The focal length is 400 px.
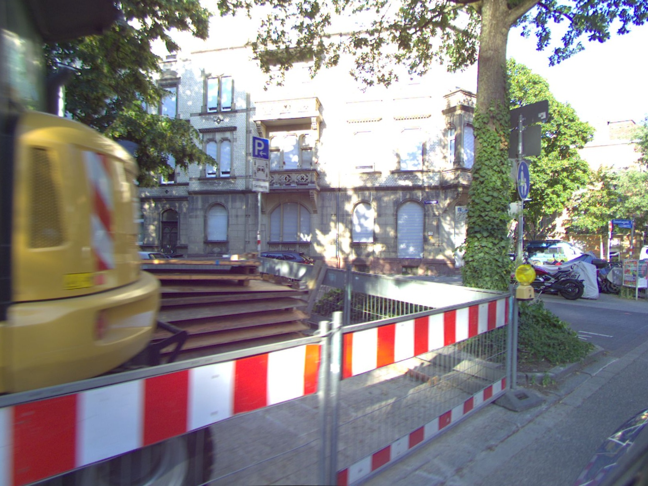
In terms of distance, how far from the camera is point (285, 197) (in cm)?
2226

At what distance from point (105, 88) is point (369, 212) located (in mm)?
20082

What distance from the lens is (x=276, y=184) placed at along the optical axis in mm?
21141

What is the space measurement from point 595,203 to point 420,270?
33.3 meters

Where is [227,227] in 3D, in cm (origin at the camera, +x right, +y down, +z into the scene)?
(-562, -88, 2311)

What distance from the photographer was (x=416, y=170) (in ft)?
69.0

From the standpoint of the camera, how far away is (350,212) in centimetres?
2172

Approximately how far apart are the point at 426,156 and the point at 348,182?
4.18 m

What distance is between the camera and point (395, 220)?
2125cm

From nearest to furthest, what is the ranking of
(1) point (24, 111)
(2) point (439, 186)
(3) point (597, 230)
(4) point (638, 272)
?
(1) point (24, 111) < (4) point (638, 272) < (2) point (439, 186) < (3) point (597, 230)

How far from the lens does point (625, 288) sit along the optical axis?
1408cm

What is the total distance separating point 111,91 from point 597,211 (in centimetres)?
6055

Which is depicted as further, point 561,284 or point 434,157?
point 434,157

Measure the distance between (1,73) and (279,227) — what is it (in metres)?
21.2

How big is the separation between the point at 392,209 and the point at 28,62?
20261 millimetres

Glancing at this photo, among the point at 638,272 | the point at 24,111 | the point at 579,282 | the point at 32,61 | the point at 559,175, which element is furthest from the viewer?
the point at 559,175

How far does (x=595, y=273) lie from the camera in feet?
43.8

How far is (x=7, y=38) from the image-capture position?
139 centimetres

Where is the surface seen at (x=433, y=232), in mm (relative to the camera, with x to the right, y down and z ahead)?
(5561, -544, 20901)

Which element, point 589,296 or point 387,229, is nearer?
point 589,296

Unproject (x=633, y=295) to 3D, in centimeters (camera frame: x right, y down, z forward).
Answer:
(1001, 165, 1373)

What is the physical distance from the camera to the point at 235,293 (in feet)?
16.1

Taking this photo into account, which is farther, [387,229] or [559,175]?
[559,175]
